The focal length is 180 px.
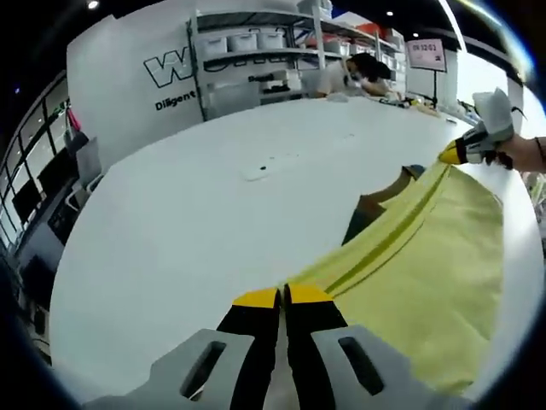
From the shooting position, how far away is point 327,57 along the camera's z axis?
77.82 inches

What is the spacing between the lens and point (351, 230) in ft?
0.52

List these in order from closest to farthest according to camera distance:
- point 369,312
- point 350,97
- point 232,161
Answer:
point 369,312 < point 232,161 < point 350,97

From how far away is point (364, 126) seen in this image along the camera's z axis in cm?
41.6

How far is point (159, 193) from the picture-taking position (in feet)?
0.86

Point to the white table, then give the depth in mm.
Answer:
[171,231], 187 mm

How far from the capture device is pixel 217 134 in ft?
1.56

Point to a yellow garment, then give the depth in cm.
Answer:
(409, 282), 10.1 cm

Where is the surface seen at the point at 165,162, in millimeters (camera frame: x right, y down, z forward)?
(-272, -102, 374)

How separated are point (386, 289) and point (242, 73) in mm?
2680

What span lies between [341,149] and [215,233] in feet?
0.83

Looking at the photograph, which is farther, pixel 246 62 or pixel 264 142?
pixel 246 62

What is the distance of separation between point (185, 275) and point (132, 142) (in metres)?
2.43

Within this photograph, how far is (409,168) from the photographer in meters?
0.22

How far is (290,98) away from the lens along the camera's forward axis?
7.068 feet

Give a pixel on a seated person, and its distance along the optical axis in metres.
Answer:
[357,73], 1.046 metres

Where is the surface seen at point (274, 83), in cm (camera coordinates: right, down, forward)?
(-4.3, -157.8, 198.0)

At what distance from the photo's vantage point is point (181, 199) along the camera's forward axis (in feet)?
0.78

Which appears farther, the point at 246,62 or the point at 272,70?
the point at 272,70

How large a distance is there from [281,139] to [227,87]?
1540mm
